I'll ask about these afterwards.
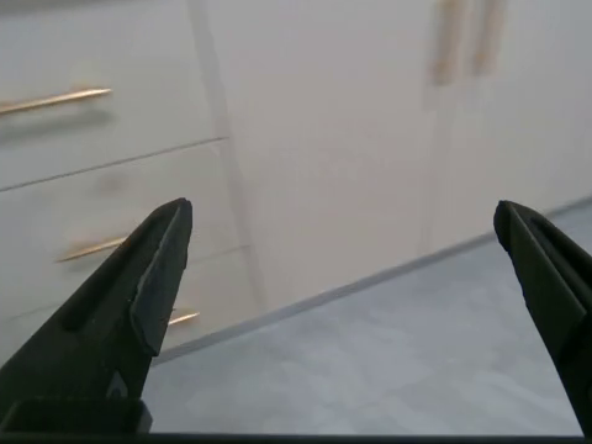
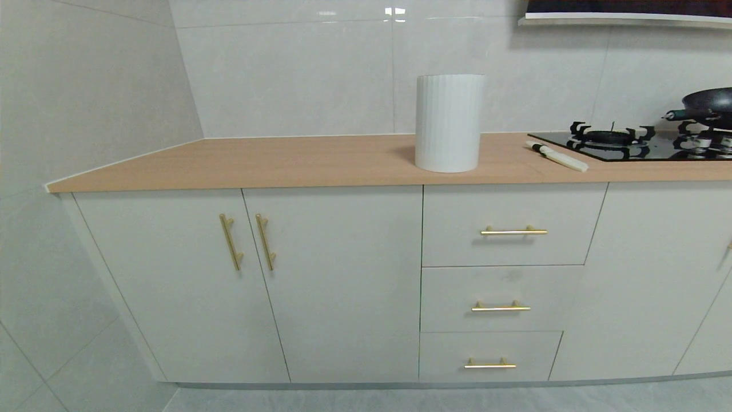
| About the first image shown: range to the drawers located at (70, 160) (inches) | 21.5 |
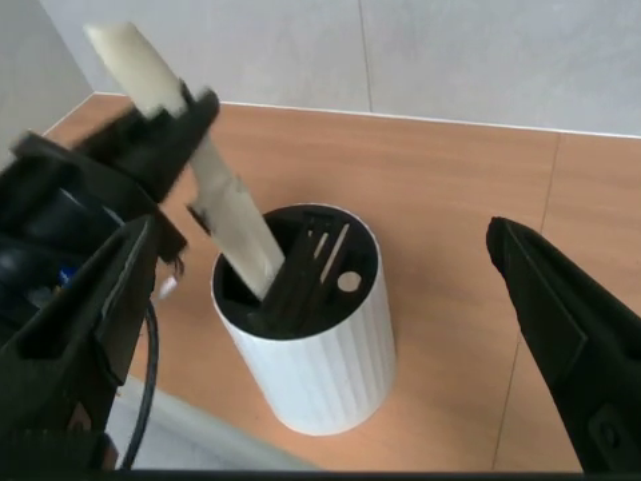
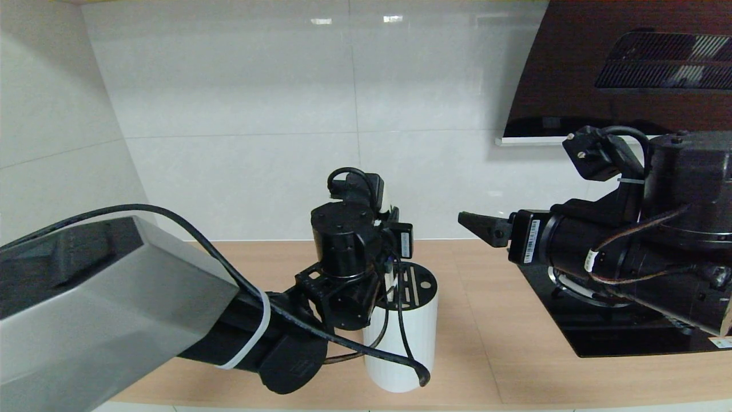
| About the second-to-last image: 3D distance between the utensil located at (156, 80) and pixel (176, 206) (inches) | 19.9 |
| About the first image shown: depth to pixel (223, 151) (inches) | 24.6 |
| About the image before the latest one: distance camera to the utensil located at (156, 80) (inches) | 10.3 |
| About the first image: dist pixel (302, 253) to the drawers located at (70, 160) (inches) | 18.1 |
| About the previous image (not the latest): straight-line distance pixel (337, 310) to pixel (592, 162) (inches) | 20.4 |
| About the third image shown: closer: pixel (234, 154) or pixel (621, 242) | pixel (621, 242) |
